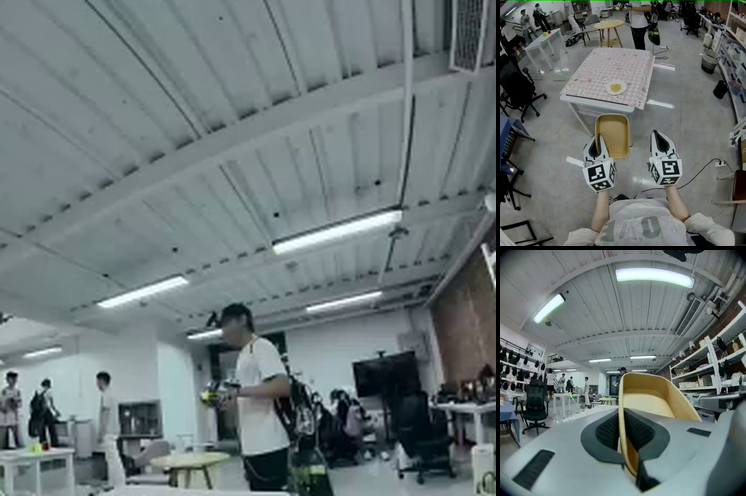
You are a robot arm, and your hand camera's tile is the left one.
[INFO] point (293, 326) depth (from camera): 643.0 cm.
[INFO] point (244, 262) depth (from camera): 448.0 cm.
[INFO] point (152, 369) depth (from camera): 501.7 cm.
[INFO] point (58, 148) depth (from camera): 214.8 cm.
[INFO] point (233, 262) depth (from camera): 452.8 cm.
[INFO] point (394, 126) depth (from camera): 283.2 cm.
